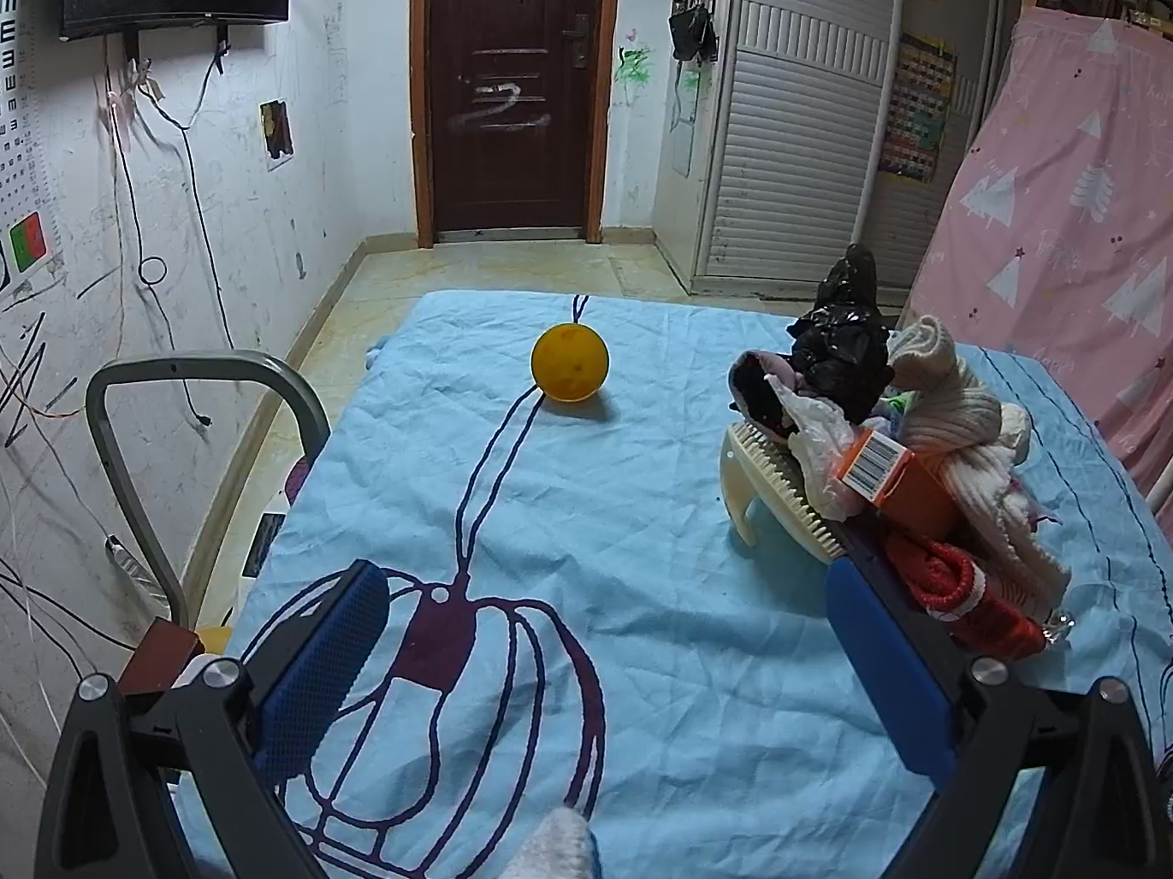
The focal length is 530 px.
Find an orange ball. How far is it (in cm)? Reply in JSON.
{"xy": [569, 361], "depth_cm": 27.5}
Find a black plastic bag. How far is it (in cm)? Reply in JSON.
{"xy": [843, 345], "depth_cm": 20.4}
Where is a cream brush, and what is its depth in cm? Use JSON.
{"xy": [780, 500], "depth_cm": 19.2}
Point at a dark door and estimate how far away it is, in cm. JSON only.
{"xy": [513, 62], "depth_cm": 196.0}
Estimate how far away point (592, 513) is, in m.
0.230
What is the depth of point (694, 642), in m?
0.181
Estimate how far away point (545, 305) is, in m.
0.379
